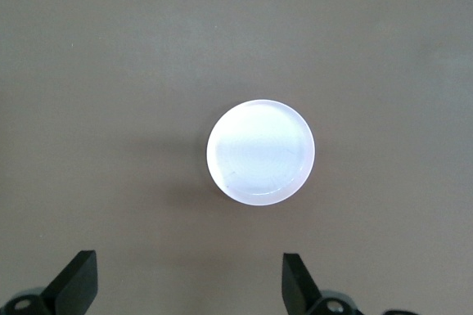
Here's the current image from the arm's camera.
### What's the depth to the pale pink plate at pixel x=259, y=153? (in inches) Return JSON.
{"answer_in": 22.1}

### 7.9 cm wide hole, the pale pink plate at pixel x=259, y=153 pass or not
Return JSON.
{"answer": false}

